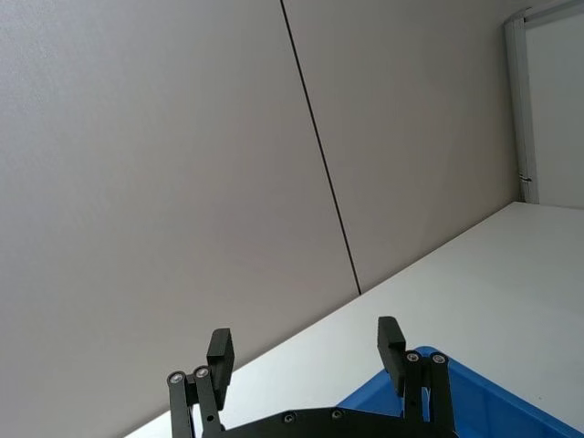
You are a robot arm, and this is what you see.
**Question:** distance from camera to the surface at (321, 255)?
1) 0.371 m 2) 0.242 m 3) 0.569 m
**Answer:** 3

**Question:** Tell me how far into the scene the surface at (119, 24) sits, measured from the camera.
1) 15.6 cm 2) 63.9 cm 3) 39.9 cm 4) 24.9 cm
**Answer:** 3

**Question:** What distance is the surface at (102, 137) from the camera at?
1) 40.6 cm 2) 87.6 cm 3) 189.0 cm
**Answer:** 1

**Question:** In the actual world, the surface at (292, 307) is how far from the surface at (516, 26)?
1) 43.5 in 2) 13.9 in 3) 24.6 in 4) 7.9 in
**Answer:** 3

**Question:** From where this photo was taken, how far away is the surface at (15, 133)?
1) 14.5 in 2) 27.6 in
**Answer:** 1

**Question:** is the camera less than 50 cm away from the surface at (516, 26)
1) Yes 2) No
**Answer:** 2

